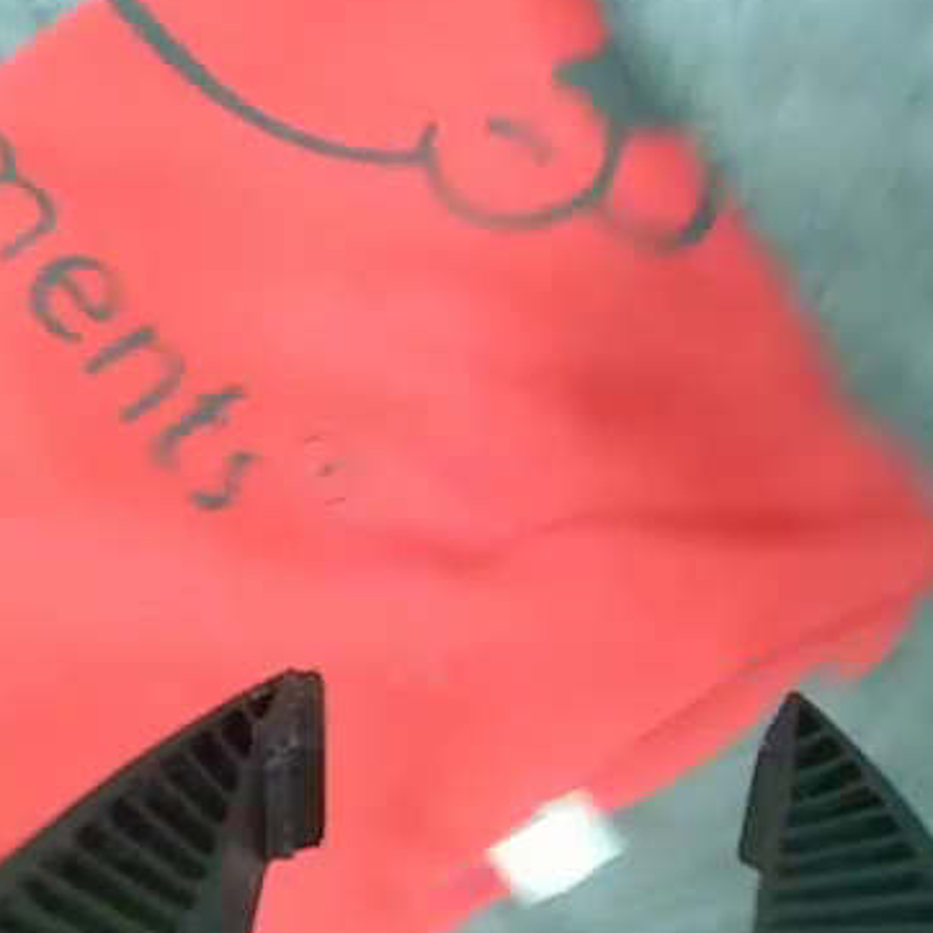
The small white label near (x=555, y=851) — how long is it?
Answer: 0.02 meters
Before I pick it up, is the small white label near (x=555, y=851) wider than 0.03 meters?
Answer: no
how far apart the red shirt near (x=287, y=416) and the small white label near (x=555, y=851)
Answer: 0.10 meters
